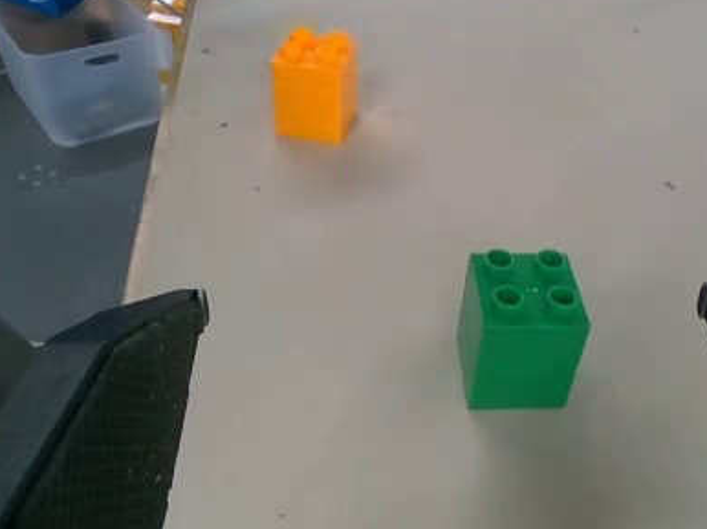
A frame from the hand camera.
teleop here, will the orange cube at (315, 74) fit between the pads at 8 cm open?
yes
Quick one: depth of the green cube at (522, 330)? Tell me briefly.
About 20.5 cm.
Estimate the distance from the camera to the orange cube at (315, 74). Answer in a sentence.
It's about 30.9 cm away.
